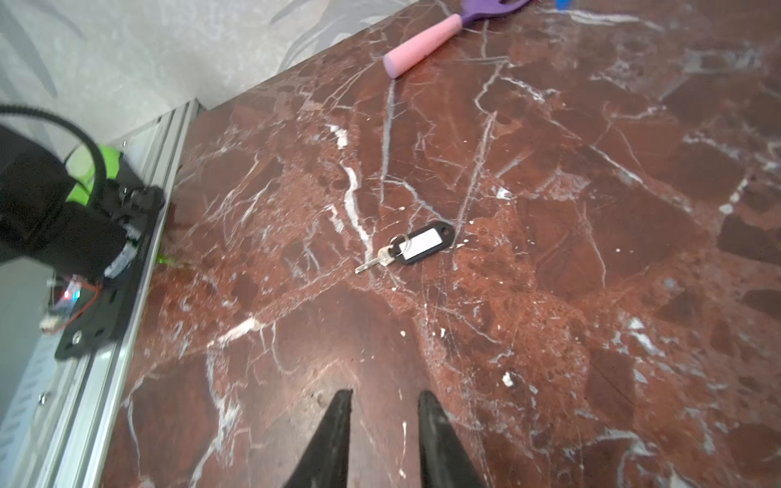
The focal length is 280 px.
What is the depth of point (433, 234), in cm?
20.8
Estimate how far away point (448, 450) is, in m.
0.066
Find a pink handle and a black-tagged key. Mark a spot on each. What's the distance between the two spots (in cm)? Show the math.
Pink handle: pixel (408, 55), depth: about 31.7 cm
Black-tagged key: pixel (432, 238), depth: about 20.7 cm
Gap across the image: about 20.1 cm
Depth gap = 31.7 - 20.7 = 11.0 cm
Distance = sqrt(gap across the image^2 + depth gap^2) = sqrt(20.1^2 + 11.0^2) = 22.9 cm
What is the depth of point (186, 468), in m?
0.183
